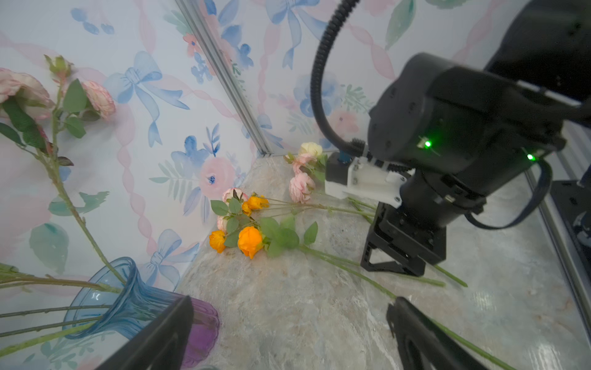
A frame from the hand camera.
left shift needed to align gripper with the fuzzy pale green stem at (x=97, y=306)? True or false?
Answer:
True
To get my fingers lined up with the vase at (x=142, y=301), which way and how far do I move sideways (inches)?
Answer:
8.6 to the left
What's the range from the camera to the fuzzy pale green stem at (x=97, y=306) (inches)?
Answer:
11.8
